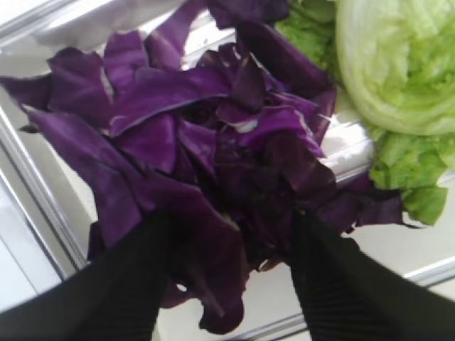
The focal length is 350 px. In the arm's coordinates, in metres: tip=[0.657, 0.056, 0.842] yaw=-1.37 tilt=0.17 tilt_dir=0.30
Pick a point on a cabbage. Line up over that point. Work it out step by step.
Cabbage: at (397, 57)
Where the gripper would land: (231, 234)
Offset right in the picture: about 0.057 m
Offset up in the picture: about 0.060 m
Picture right, in the arm's axes = (cos(yaw), sin(yaw)) = (cos(-1.37), sin(-1.37)) = (0.199, -0.980)
Picture up, in the arm's axes = (-sin(yaw), cos(yaw)) = (0.980, 0.199)
Move = offset right * picture right + offset up * picture up = 0.057 * (0.199, -0.980) + 0.060 * (0.980, 0.199) = (0.070, -0.044) m
New position = tip + move = (0.657, 0.056) + (0.070, -0.044) = (0.727, 0.012) m
Length of the move = sqrt(0.070^2 + (-0.044)^2) = 0.083 m
Lined up already (within 0.02 m)? 0.083 >= 0.02, so no
